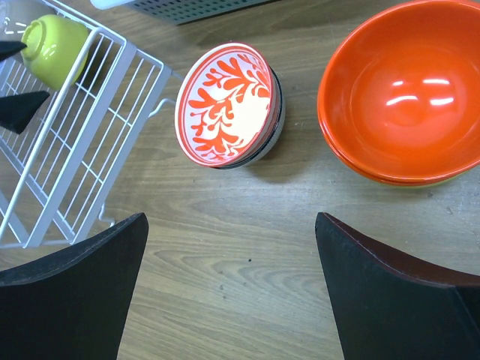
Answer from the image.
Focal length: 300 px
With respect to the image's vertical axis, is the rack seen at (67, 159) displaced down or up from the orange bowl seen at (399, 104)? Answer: down
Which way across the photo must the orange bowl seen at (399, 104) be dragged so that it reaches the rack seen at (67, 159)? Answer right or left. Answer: left
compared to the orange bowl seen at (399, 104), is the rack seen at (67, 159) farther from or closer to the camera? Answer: farther
